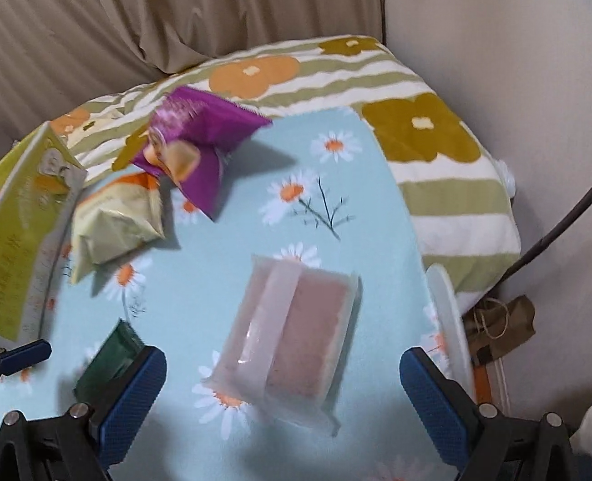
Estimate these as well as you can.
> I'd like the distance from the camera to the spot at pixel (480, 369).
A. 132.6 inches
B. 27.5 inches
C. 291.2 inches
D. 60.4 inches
B
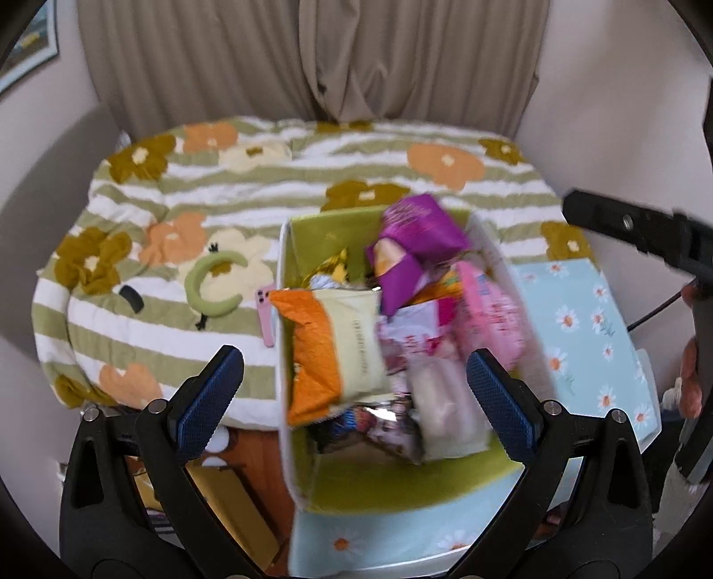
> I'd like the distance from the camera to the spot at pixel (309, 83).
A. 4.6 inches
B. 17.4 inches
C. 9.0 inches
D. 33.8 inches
D
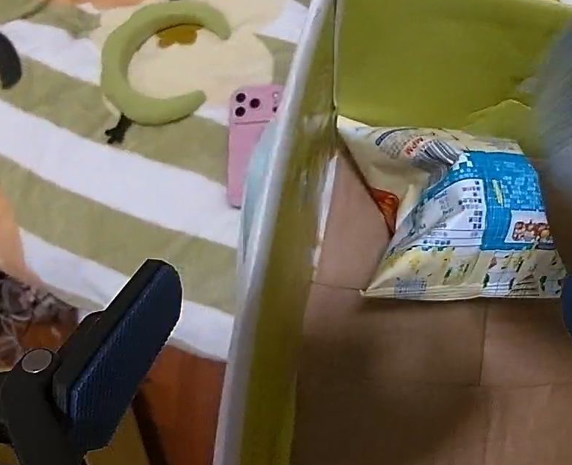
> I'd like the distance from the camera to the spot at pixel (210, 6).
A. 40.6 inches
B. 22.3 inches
B
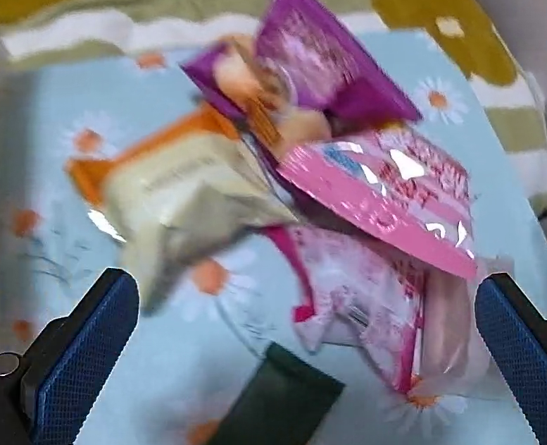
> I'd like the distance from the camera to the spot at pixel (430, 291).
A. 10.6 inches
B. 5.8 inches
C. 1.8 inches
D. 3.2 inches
A
